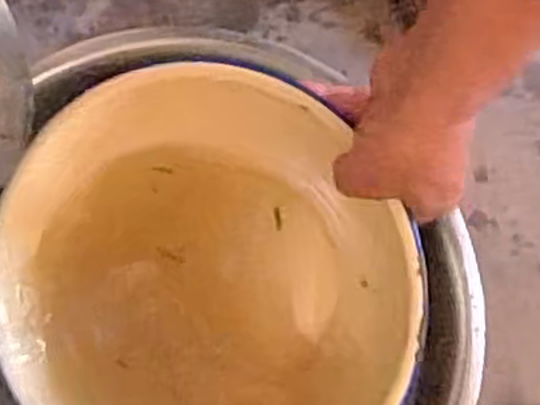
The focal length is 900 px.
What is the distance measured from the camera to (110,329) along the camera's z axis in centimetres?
52.8

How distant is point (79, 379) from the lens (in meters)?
0.521

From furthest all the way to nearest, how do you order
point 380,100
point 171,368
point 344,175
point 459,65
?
point 171,368 > point 344,175 > point 380,100 > point 459,65

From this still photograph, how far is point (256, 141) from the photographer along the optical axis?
544mm

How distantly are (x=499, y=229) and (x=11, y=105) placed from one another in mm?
342

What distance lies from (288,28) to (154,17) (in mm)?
97

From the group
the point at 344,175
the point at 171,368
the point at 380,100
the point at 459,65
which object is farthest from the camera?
the point at 171,368

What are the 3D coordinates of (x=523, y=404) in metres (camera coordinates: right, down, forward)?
(0.163, 0.130, 0.571)

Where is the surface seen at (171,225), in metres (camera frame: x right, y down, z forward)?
(-0.059, 0.014, 0.544)

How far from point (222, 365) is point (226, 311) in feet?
0.107

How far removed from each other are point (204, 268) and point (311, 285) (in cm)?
6.5

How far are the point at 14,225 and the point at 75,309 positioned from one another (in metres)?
0.061

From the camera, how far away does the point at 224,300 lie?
0.540 m

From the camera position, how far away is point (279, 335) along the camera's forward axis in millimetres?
534

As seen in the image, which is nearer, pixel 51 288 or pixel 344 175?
pixel 344 175

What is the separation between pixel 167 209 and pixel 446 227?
0.543 feet

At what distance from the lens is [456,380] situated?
0.476 meters

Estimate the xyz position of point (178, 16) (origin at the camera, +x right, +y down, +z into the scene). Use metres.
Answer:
(-0.066, -0.133, 0.655)

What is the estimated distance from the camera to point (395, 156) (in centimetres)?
41.0

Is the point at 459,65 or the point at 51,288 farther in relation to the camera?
the point at 51,288

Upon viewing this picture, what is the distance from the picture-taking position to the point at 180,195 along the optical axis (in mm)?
545

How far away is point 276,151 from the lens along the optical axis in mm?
543

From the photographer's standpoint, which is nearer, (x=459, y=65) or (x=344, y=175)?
(x=459, y=65)
